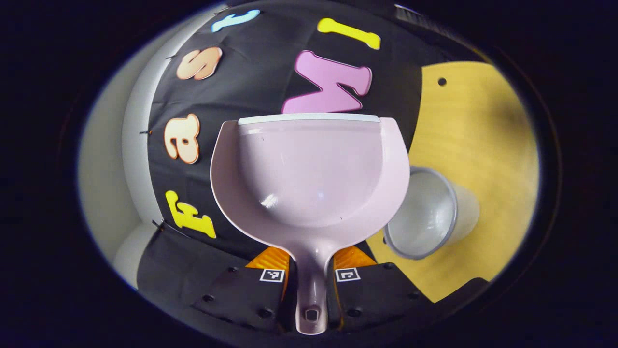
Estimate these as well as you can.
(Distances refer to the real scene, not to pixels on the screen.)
As the crow flies, pixel (293, 210) to pixel (300, 181) is 0.032 m.
In camera coordinates, pixel (373, 142) has a depth of 0.137 m.
The pink dustpan at (309, 174) lies at roughly 0.140 m from the camera.
Along the camera's viewing axis, pixel (300, 181) is 0.140 m out.
The depth of pixel (372, 160) is 0.137 m.
